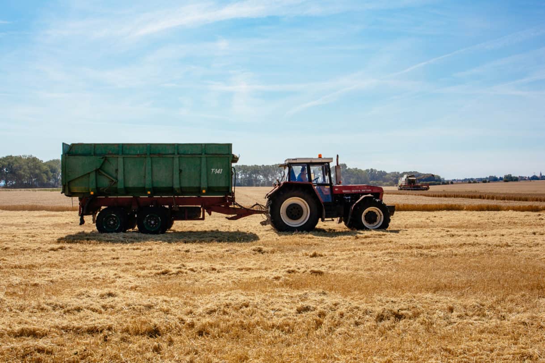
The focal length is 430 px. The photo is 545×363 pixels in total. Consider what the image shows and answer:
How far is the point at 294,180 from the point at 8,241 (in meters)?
8.42

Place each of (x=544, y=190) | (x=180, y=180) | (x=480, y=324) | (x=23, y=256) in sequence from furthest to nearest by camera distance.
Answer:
1. (x=544, y=190)
2. (x=180, y=180)
3. (x=23, y=256)
4. (x=480, y=324)

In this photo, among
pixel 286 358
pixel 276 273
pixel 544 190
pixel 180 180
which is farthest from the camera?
pixel 544 190

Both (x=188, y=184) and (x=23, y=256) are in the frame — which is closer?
(x=23, y=256)

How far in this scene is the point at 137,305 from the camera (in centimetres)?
581

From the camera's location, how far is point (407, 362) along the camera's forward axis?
421cm

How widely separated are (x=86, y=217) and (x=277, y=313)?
1621cm

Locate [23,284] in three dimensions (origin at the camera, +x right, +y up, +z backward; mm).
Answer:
(-4090, -1693, -7094)

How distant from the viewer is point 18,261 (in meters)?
9.08

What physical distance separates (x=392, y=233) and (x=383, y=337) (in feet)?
30.3

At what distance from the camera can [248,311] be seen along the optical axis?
5590 mm

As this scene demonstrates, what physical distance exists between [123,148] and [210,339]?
34.5 ft

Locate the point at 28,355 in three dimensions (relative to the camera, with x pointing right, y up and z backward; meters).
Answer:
(-2.44, -1.74, -4.32)

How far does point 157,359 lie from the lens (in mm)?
4293

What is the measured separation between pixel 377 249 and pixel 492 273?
10.5ft

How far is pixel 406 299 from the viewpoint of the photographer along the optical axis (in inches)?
239

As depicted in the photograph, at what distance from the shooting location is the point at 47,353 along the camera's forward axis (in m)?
4.40

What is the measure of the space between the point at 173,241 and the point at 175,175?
2499 millimetres

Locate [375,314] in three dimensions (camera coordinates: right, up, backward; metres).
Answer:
(1.31, -1.68, -5.49)

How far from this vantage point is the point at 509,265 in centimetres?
848

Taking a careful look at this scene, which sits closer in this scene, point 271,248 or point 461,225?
point 271,248

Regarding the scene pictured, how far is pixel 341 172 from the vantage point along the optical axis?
599 inches

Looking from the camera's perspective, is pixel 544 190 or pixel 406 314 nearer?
pixel 406 314
